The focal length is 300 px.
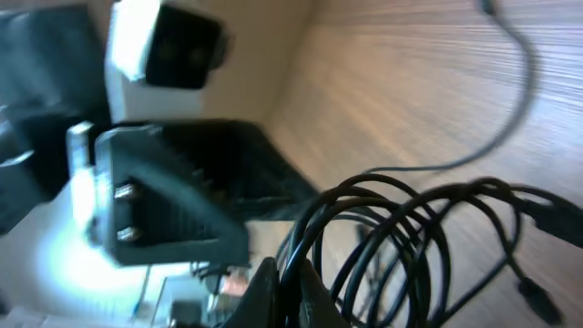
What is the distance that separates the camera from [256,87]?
0.797 m

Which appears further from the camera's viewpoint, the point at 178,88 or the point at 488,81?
the point at 488,81

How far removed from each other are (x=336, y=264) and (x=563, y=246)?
234mm

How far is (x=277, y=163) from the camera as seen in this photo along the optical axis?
0.163m

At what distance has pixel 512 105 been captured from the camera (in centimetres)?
21.1

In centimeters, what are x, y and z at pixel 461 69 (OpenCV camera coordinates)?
(15.3, -8.3, 26.0)

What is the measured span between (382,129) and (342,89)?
0.143 m

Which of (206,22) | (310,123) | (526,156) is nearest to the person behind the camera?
(206,22)

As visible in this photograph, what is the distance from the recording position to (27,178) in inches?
7.73

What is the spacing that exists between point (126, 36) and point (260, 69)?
0.660 metres

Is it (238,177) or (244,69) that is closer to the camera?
(238,177)

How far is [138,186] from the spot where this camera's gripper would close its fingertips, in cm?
7.8

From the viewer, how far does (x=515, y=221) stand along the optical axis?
0.190 metres

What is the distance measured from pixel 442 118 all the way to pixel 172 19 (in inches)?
9.22

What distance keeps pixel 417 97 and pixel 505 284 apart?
0.185 meters

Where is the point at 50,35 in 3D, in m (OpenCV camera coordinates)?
(-0.139, -0.074, 0.171)

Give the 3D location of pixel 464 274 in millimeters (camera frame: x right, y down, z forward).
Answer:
(128, 81, 214)

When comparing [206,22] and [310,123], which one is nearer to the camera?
[206,22]

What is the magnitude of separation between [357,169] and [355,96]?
0.115m

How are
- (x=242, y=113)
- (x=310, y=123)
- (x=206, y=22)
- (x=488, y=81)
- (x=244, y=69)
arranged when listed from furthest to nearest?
1. (x=242, y=113)
2. (x=244, y=69)
3. (x=310, y=123)
4. (x=488, y=81)
5. (x=206, y=22)

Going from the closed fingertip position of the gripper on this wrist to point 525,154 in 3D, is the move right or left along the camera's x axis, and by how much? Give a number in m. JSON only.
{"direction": "right", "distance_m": 0.158}

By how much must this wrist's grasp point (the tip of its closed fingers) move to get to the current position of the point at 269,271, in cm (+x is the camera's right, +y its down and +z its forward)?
(-0.5, -0.6, -1.5)

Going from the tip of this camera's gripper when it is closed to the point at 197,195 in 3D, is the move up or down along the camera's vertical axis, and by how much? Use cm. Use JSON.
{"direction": "up", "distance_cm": 2.2}

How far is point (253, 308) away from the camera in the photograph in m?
0.062

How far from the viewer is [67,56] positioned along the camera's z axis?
178mm

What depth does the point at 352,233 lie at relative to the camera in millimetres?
350

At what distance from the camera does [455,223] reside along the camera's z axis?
230 millimetres
